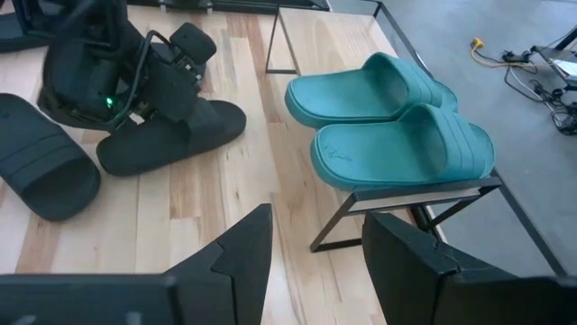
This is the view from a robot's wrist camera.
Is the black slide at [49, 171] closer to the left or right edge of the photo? Left
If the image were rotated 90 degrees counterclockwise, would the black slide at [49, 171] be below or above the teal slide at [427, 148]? Below
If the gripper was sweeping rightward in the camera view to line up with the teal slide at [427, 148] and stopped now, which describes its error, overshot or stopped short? Stopped short
